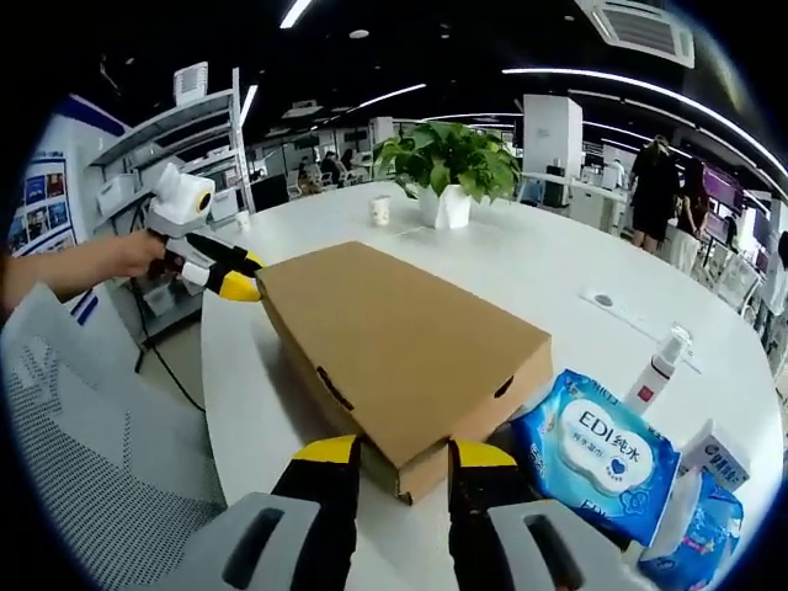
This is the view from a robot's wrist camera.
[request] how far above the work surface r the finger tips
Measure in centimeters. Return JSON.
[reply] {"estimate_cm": 9.8}
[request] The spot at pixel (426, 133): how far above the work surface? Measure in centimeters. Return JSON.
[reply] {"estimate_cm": 26.2}
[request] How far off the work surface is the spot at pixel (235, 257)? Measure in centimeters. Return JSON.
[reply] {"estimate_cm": 12.6}
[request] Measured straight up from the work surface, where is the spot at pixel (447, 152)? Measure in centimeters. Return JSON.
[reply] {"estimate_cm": 21.6}
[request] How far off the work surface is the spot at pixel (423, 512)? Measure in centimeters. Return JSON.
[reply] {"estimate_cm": 0.0}
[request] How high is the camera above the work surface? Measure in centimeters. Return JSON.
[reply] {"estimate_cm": 21.9}
